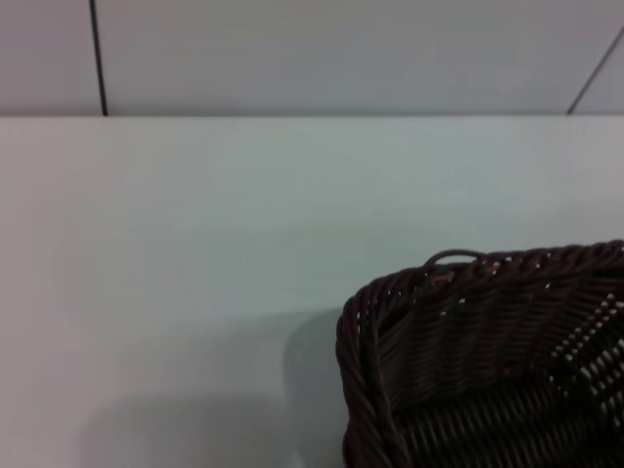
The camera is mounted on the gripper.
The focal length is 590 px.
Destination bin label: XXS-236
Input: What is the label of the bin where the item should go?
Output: The item should go to the bin labelled XXS-236.
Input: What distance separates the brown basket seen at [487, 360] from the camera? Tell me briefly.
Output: Its depth is about 0.398 m.
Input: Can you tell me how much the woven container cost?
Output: I can't tell from the photo.
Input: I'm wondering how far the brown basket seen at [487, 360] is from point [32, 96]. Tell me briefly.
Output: The distance is about 0.406 m.
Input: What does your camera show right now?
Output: I see part of a dark brown woven basket at the lower right on a plain white surface, with pale panels separated by dark lines along the top.
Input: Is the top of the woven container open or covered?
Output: Its top is open, with no lid over it.
